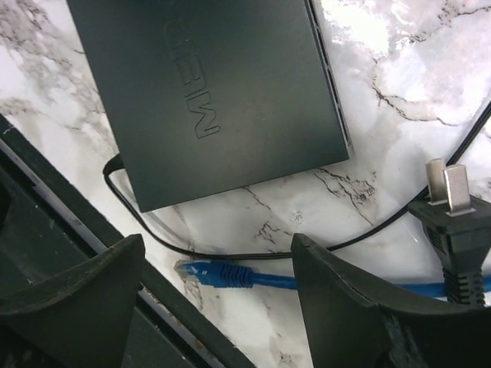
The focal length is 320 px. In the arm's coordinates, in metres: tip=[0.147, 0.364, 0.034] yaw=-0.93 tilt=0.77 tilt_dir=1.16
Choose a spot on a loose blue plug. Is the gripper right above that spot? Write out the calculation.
Loose blue plug: at (215, 273)
Going straight down, the gripper lands at: (234, 229)
Error right in the image: about -0.006 m
Error up in the image: about -0.022 m
Image right, in the arm's axes = (cos(yaw), sin(yaw)) = (cos(-0.93), sin(-0.93)) = (0.598, -0.802)
Image up, in the arm's axes = (-sin(yaw), cos(yaw)) = (0.802, 0.598)
Move = error right * image right + error up * image up = -0.006 * (0.598, -0.802) + (-0.022) * (0.802, 0.598) = (-0.021, -0.008) m
Target = tip + move = (0.147, 0.364) + (-0.021, -0.008) = (0.126, 0.356) m
Length of the move = sqrt((-0.021)^2 + (-0.008)^2) = 0.022 m
Lined up (within 0.02 m)? 0.022 >= 0.02, so no
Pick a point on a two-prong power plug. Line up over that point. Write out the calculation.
Two-prong power plug: at (450, 214)
Going straight down, the gripper lands at: (234, 229)
Error right in the image: about 0.088 m
Error up in the image: about 0.023 m
Image right, in the arm's axes = (cos(yaw), sin(yaw)) = (cos(-0.93), sin(-0.93)) = (0.598, -0.802)
Image up, in the arm's axes = (-sin(yaw), cos(yaw)) = (0.802, 0.598)
Move = error right * image right + error up * image up = 0.088 * (0.598, -0.802) + 0.023 * (0.802, 0.598) = (0.071, -0.057) m
Target = tip + move = (0.147, 0.364) + (0.071, -0.057) = (0.218, 0.307) m
Length of the move = sqrt(0.071^2 + (-0.057)^2) = 0.091 m
Lined up to begin with (within 0.02 m)? 0.091 >= 0.02, so no
